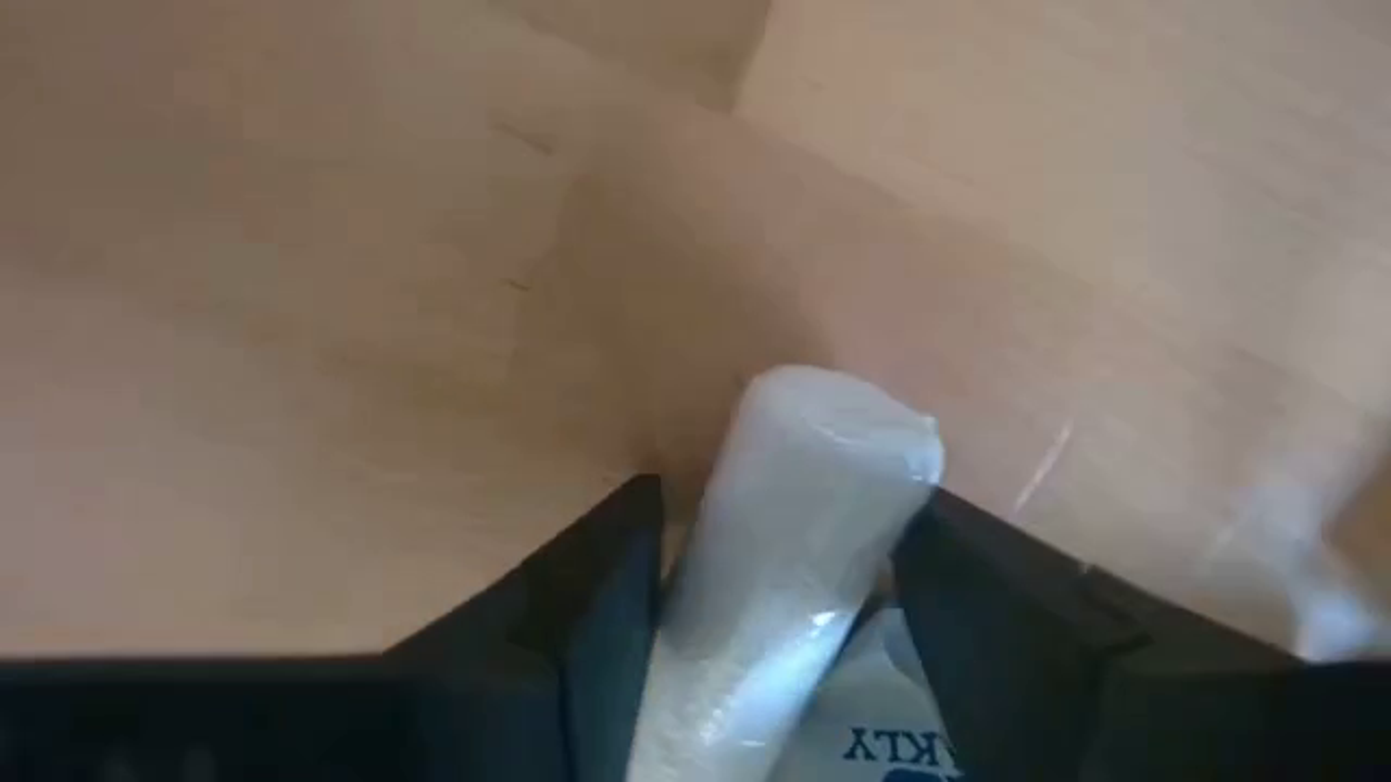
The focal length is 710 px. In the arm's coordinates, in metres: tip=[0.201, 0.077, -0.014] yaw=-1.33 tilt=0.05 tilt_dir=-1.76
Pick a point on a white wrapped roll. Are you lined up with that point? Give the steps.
White wrapped roll: at (794, 541)
Spot straight below the gripper: (761, 510)
Offset right in the picture: about 0.001 m
Offset up in the picture: about 0.009 m (as if seen from straight overhead; perspective puts the point's pixel below the landing spot)
Picture right, in the arm's axes = (cos(yaw), sin(yaw)) = (cos(-1.33), sin(-1.33)) = (0.238, -0.971)
Picture up, in the arm's axes = (-sin(yaw), cos(yaw)) = (0.971, 0.238)
Move = offset right * picture right + offset up * picture up = 0.001 * (0.238, -0.971) + 0.009 * (0.971, 0.238) = (0.009, 0.001) m
Target = tip + move = (0.201, 0.077) + (0.009, 0.001) = (0.210, 0.078) m
Distance to move = sqrt(0.009^2 + 0.001^2) = 0.009 m
Lined up (within 0.02 m)? 0.009 < 0.02, so yes
